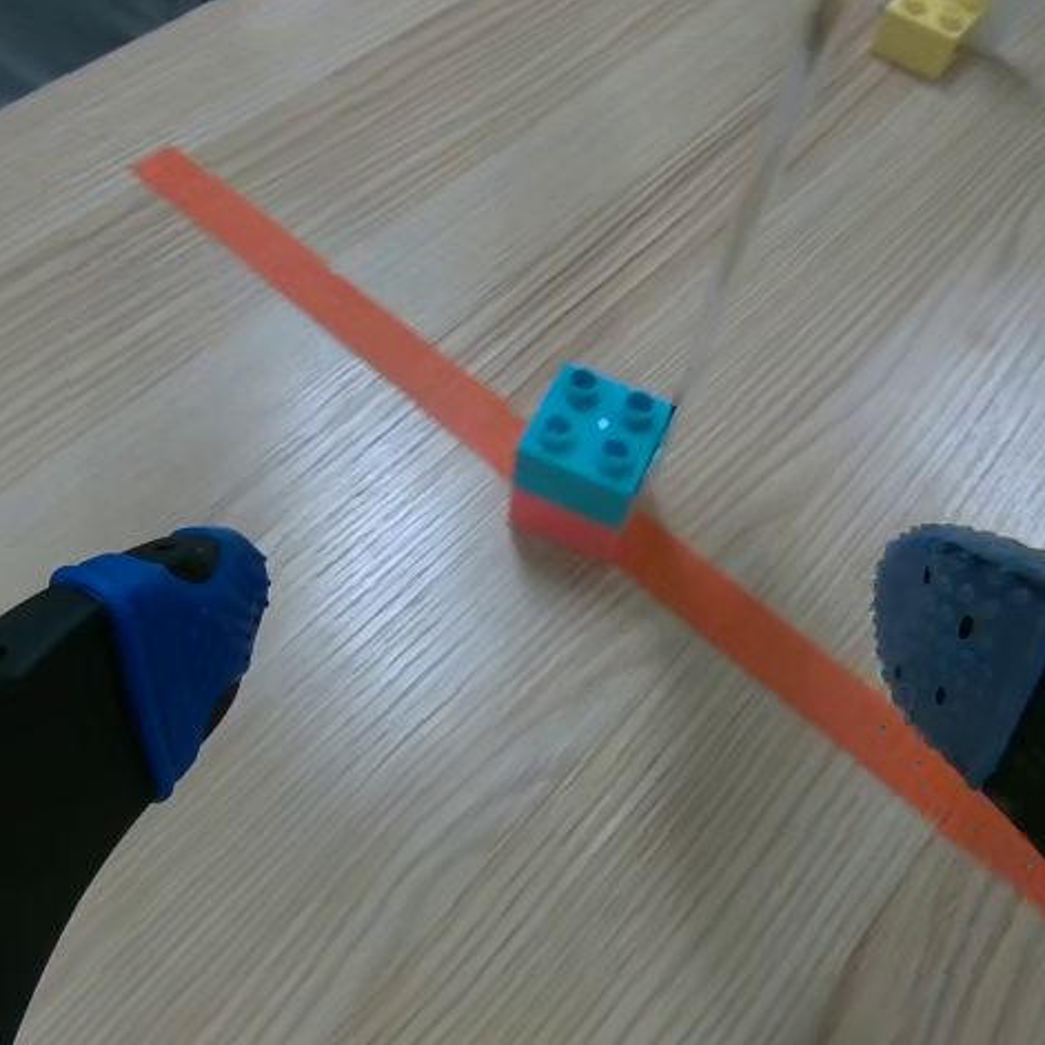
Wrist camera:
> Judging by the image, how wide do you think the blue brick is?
0.032 meters
